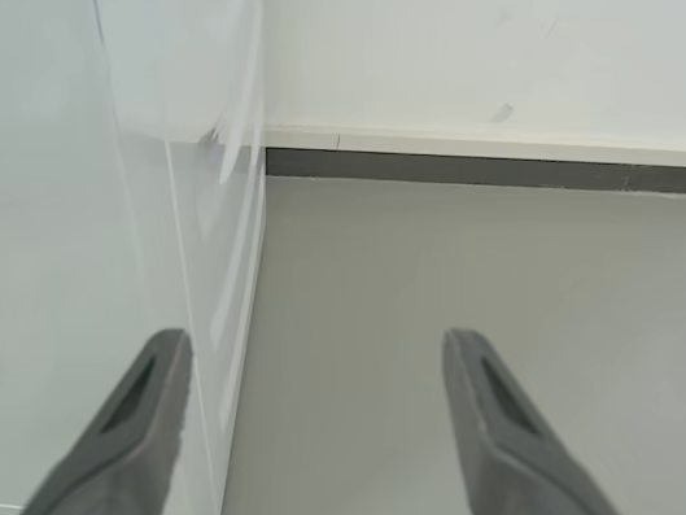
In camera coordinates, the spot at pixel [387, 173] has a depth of 35.7 inches.
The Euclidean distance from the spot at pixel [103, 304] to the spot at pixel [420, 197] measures 26.5 inches.
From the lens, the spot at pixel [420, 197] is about 34.9 inches away.
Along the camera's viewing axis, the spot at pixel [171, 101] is 10.8 inches out.
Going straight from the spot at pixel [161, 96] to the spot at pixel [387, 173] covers 26.3 inches.
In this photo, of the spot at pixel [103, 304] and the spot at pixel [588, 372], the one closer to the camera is the spot at pixel [103, 304].
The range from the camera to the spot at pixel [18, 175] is 8.4 inches.
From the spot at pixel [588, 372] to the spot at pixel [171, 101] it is 21.1 inches.
